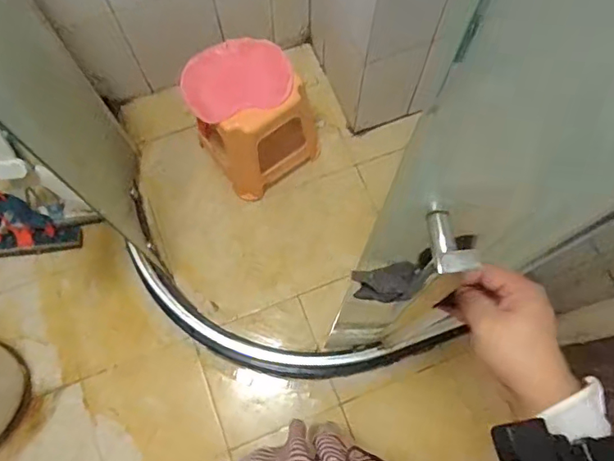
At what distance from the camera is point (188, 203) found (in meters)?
1.490

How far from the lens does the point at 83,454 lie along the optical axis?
1293 mm

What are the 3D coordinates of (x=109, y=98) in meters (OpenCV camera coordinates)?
(-0.564, -0.378, 1.449)

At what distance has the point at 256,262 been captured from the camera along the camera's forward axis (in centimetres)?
144.6

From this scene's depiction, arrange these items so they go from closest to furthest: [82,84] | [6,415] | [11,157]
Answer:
[82,84] < [11,157] < [6,415]

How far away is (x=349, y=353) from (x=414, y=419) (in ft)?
0.710

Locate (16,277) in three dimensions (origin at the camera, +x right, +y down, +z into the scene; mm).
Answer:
(-803, 130, 1403)

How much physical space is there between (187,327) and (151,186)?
1.463 ft

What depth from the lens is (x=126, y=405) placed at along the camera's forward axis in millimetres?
1321

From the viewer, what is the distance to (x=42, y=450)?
1290mm

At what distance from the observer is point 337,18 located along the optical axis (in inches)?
59.70

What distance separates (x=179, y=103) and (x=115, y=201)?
40.0cm

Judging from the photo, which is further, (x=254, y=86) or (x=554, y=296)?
(x=254, y=86)

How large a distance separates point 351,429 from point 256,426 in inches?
9.47

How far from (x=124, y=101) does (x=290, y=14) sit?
545mm

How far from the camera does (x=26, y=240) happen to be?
1.397 metres

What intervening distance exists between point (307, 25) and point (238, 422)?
1.140 meters

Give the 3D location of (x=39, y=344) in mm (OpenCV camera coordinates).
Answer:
(-712, 305, 1352)

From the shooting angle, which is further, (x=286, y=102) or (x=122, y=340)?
(x=122, y=340)

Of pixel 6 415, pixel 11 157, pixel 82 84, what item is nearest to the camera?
pixel 82 84

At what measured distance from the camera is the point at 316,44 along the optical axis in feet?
5.105

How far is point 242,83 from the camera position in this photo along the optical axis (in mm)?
1298

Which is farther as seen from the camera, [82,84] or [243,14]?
[243,14]
